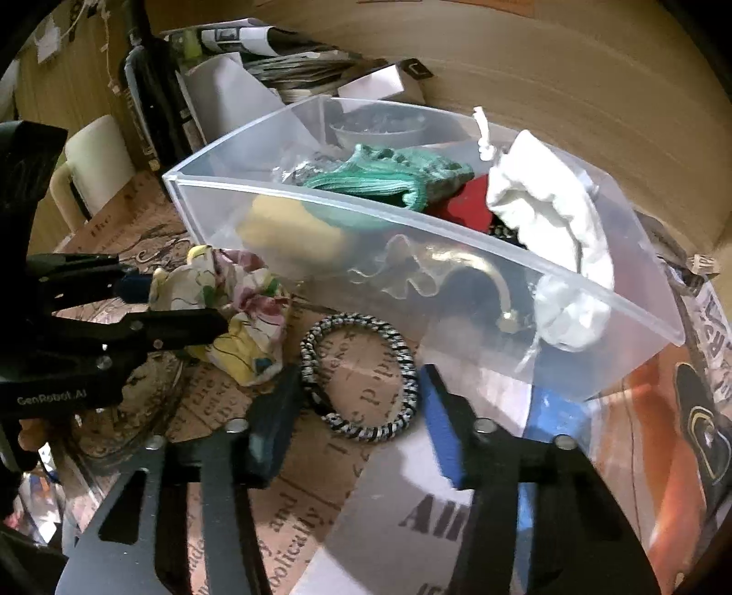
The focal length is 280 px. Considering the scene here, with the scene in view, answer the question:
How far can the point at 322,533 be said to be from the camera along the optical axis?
8.6cm

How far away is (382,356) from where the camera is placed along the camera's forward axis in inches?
5.41

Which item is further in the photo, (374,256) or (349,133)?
(349,133)

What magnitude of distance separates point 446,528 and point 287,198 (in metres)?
0.146

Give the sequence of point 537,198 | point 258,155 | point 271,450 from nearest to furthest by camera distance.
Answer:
point 271,450 → point 537,198 → point 258,155

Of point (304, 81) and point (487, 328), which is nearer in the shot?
point (487, 328)

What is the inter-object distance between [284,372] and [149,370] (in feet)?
0.317

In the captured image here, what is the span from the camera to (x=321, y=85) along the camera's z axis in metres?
0.230

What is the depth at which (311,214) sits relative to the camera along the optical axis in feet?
0.329

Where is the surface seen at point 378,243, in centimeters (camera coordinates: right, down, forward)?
(0.7, -2.1, 9.8)

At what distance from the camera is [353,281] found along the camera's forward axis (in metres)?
0.125

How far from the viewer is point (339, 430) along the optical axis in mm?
111

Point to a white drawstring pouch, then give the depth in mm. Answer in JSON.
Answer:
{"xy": [549, 205], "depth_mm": 95}

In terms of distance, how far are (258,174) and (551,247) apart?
0.184m

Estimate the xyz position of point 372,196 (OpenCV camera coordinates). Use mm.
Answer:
(6, -49, 123)

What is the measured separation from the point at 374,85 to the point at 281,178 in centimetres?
14.7

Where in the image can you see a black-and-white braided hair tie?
(359, 377)

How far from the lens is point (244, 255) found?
0.454ft

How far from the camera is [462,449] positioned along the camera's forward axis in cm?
6.9
